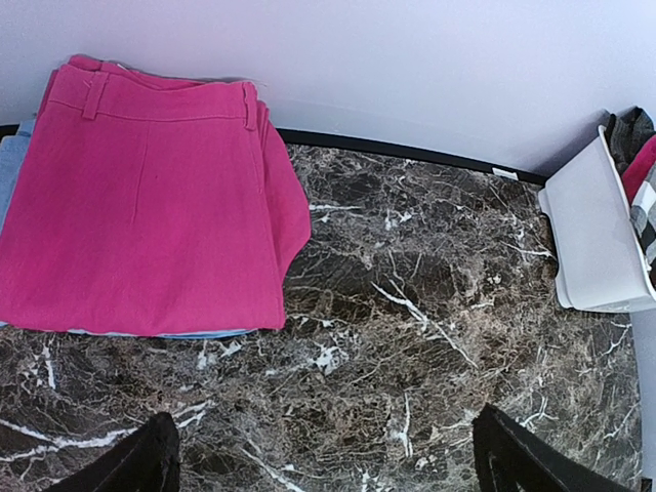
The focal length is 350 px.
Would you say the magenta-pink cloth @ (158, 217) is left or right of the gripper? Left!
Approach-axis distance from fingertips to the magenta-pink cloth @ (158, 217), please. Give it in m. Still 0.182 metres.
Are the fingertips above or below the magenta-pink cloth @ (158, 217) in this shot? In the shot, the fingertips are below the magenta-pink cloth @ (158, 217).
